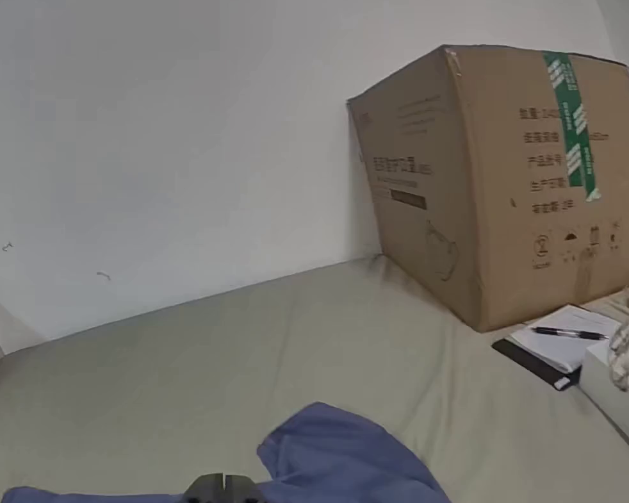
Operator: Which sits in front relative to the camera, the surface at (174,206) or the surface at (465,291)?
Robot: The surface at (465,291).
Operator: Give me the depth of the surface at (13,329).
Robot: 103.9 centimeters.
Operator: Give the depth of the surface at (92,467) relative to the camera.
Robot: 41.9 centimeters.
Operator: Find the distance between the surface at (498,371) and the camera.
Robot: 52.2 centimeters.
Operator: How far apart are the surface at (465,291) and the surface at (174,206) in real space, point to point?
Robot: 85.7 centimeters.
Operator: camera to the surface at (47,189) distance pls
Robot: 98.1 centimeters.
